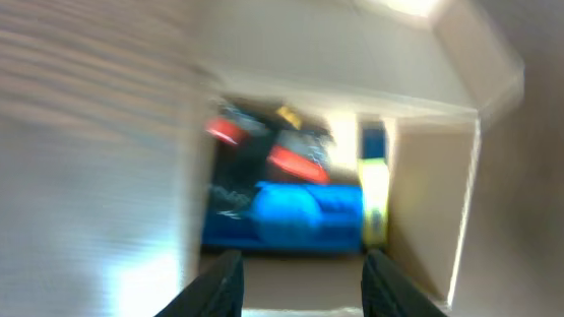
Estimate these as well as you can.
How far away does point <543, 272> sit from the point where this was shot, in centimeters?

37.7 cm.

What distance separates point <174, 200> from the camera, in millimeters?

276 mm.

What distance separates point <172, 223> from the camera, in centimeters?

27.7 cm.

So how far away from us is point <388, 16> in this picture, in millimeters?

290 mm.

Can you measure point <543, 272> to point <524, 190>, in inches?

4.3 in.

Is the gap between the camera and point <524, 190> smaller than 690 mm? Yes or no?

Yes.

